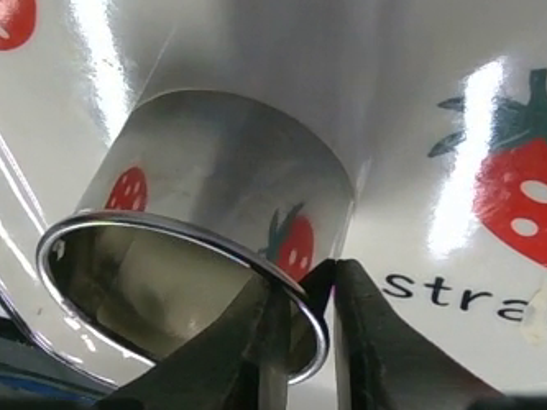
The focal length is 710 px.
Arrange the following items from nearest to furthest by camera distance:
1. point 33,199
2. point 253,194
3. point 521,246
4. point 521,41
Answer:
point 521,41, point 253,194, point 521,246, point 33,199

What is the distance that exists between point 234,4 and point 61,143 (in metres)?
0.07

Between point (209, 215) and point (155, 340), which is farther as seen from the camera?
point (155, 340)

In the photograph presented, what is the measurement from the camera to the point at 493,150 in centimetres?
13.2

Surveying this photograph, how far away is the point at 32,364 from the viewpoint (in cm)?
35.1

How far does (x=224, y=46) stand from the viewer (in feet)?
0.43

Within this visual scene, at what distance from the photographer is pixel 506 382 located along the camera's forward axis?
8.25 inches

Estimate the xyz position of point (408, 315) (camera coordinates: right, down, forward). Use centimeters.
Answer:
(3.7, 3.0, 19.4)

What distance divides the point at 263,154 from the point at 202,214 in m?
0.02

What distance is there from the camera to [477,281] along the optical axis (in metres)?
0.17

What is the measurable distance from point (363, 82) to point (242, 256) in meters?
0.04

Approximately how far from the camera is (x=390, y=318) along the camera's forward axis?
0.11 m

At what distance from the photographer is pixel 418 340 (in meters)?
0.10

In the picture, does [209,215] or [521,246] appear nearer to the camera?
[209,215]

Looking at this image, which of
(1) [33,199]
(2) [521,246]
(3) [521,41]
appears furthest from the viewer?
(1) [33,199]

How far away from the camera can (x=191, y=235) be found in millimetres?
123

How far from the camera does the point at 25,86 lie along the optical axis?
6.28 inches

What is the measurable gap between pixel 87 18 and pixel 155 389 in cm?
8.1

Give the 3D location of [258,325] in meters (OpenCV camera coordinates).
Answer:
(-0.002, 0.017, 0.103)

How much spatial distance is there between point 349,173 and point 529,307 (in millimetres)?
61

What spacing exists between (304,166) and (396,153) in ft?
0.06

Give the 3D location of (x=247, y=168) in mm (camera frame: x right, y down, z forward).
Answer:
(-5, -7, 133)

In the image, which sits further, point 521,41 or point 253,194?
point 253,194
